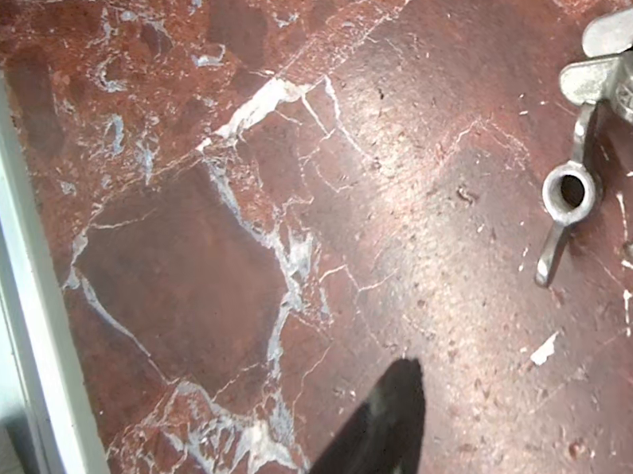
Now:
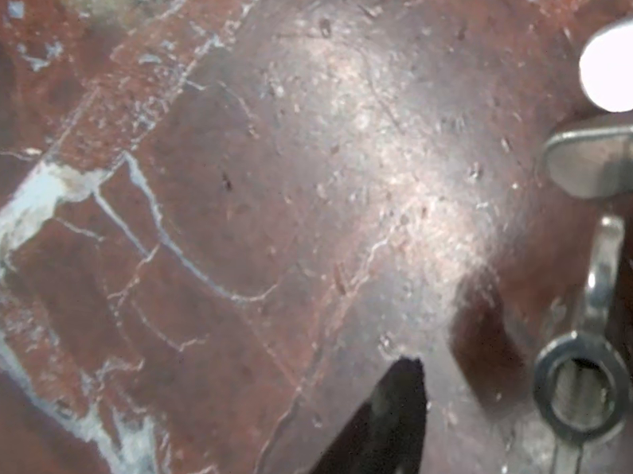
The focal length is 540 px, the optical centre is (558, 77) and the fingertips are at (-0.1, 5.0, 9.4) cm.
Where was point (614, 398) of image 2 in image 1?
[586, 199]
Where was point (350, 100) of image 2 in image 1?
[458, 52]
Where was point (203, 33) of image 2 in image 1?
[381, 12]
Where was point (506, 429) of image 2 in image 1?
[525, 243]
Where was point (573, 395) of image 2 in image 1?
[564, 200]
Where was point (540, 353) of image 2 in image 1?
[547, 178]
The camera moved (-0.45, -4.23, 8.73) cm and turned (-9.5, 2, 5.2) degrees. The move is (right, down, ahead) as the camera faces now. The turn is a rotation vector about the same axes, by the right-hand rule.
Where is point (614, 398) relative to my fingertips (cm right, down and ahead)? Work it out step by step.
Same point in image 1: (586, 199)
Lens distortion: small
Without the rotation = (586, 199) rotated by (9.5, -2, -5.2) degrees = (573, 105)
Disparity in y = 105 − 398 = -293 px
Pixels from centre = 105 − 77 = 28 px
Depth = (focal length × move down − pixels from centre × move ahead) / disparity = (540 × (-4.23) − 28 × 8.73) / (-293) = (-2284.2 − 244.44) / (-293) = -2528.64 / (-293) = 8.6 cm
Right of the camera ≈ 0.9 cm
Down from the camera ≈ 4.8 cm
Offset = (right, down, depth) − fingertips = (0.9, 4.8, 8.6) − (-0.1, 5.0, 9.4) = (1.0, -0.2, -0.8) cm
Between the fingers? yes
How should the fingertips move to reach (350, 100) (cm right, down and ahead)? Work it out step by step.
Same point in image 1: (458, 52)
Lens distortion: small
Without the rotation = (458, 52) rotated by (9.5, -2, -5.2) degrees = (430, -29)
Disparity in y = -29 − 100 = -129 px
Pixels from centre = -29 − 77 = -106 px
Depth = (focal length × move down − pixels from centre × move ahead) / disparity = (540 × (-4.23) − (-106) × 8.73) / (-129) = (-2284.2 − (-925.38)) / (-129) = -1358.82 / (-129) = 10.5 cm
Right of the camera = (x − centre x) × depth / focal length = (350 − 558) × 10.5 / 540 = -4.0 cm
Down from the camera = (y − centre y) × depth / focal length = (100 − 77) × 10.5 / 540 = 0.4 cm
Offset = (right, down, depth) − fingertips = (-4.0, 0.4, 10.5) − (-0.1, 5.0, 9.4) = (-3.9, -4.6, 1.1) cm
Between the fingers? no
